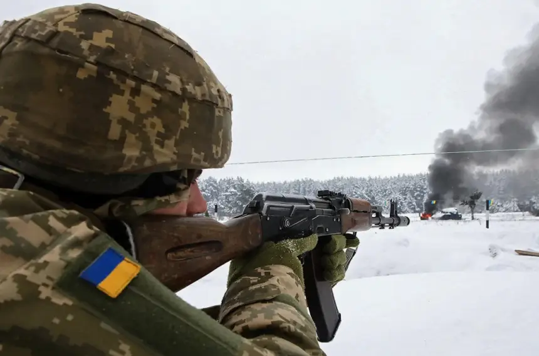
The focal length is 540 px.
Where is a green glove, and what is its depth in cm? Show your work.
Position in the image: (273, 257)
Endpoints: (229, 270), (317, 242)
Span in pixels = sqrt((317 - 229)^2 + (270 - 242)^2) = 92 px
Physical span: about 15.2 cm
Distance = focal length * physical span / span in pixels = 540 * 15.2 / 92 = 89.2 cm
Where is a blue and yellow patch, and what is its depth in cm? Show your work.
Position in the image: (111, 272)
Endpoints: (80, 277), (140, 268)
Span in pixels = sqrt((140 - 80)^2 + (277 - 268)^2) = 61 px
Physical span: about 5.8 cm
Distance = focal length * physical span / span in pixels = 540 * 5.8 / 61 = 51.3 cm
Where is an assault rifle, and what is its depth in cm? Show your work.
Position in the image: (252, 232)
Endpoints: (139, 249), (408, 222)
Span in pixels = sqrt((408 - 139)^2 + (249 - 222)^2) = 270 px
Physical span: about 48.5 cm
Distance = focal length * physical span / span in pixels = 540 * 48.5 / 270 = 97.0 cm
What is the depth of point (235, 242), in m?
0.869
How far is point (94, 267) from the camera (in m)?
0.515
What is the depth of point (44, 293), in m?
0.496
